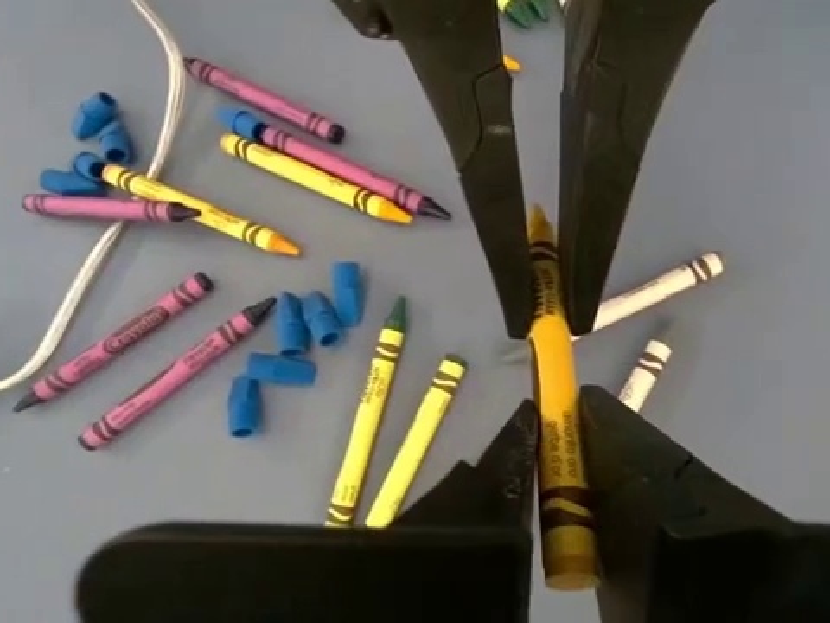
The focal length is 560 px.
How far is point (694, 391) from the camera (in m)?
0.204
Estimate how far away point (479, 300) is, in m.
0.220
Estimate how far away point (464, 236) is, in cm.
22.6
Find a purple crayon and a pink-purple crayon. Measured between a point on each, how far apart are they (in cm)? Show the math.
Purple crayon: pixel (52, 386), depth ≈ 22.1 cm
Pink-purple crayon: pixel (159, 388), depth ≈ 21.6 cm
Difference in the image plane ≈ 4.6 cm
Depth difference = 22.1 − 21.6 = 0.5 cm
Total distance = √(difference in the image plane² + depth difference²) = √(4.6² + 0.5²) = 4.6 cm
